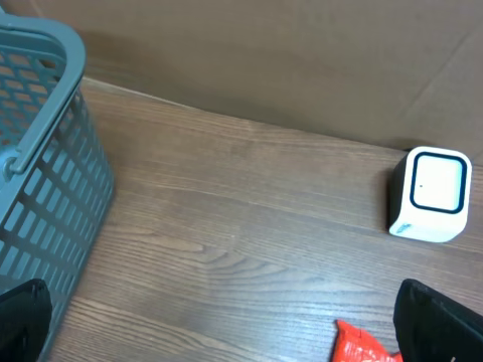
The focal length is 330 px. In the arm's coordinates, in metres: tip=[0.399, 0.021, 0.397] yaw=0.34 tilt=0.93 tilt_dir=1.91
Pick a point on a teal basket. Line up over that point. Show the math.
Teal basket: at (5, 176)
Where the gripper would land: (218, 339)
Gap right in the image ≈ -0.184 m
Gap up in the image ≈ 0.118 m
Image right, in the arm's axes = (cos(yaw), sin(yaw)) = (cos(0.34), sin(0.34)) = (0.943, 0.333)
Image up, in the arm's axes = (-sin(yaw), cos(yaw)) = (-0.333, 0.943)
Move = gap right · image right + gap up · image up = -0.184 · (0.943, 0.333) + 0.118 · (-0.333, 0.943) = (-0.213, 0.050) m
Target = tip + move = (0.399, 0.021) + (-0.213, 0.050) = (0.186, 0.071) m
Length of the move = √((-0.213)² + 0.050²) = 0.219 m
Lined up to begin with (within 0.02 m)? 0.219 ≥ 0.02, so no
